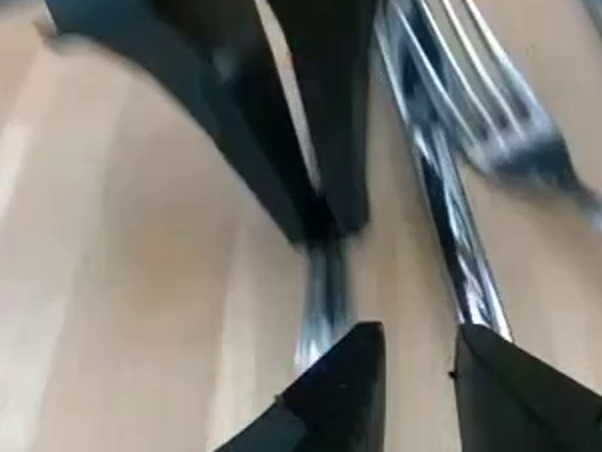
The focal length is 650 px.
Give me the direct distance from the spot at pixel column 539, row 219 to the fork at column 495, row 97.
roughly 0.045 m
Can you measure the thin utensil shaft at column 443, row 217 to the spot at pixel column 579, row 35?
roughly 0.082 m
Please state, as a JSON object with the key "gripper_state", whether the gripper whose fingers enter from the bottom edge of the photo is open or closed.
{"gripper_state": "open"}
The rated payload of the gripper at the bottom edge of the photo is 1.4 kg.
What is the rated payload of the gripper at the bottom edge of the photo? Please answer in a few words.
1.4 kg
Looking at this photo, what's the depth of the spot at pixel column 579, row 35?
roughly 0.201 m
Report the depth value at the fork at column 495, row 97.
roughly 0.192 m
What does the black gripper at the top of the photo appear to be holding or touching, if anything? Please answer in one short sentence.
It appears to be holding a slim, shiny, silver-coloured object.
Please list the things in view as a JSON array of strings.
["fork", "long shiny metal utensil", "slim silver-coloured object", "black gripper at the top", "black gripper fingers at the bottom", "light wooden surface"]
